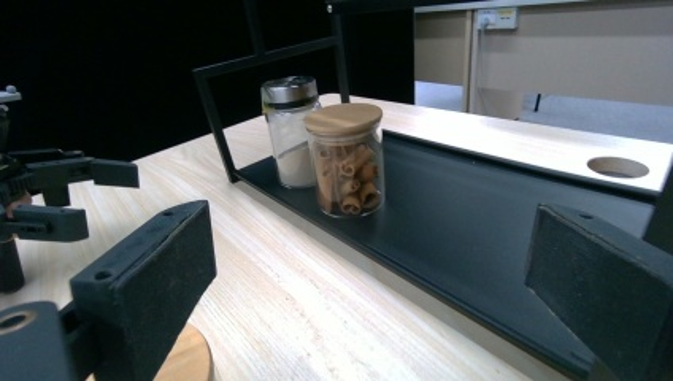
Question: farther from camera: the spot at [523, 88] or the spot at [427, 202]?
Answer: The spot at [523, 88].

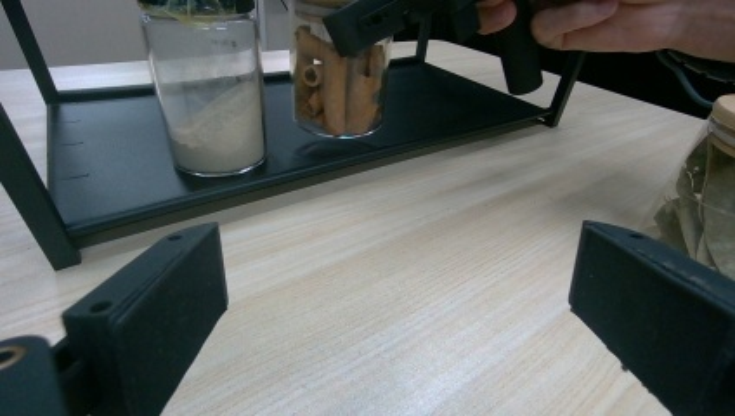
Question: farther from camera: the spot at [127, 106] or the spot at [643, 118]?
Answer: The spot at [643, 118].

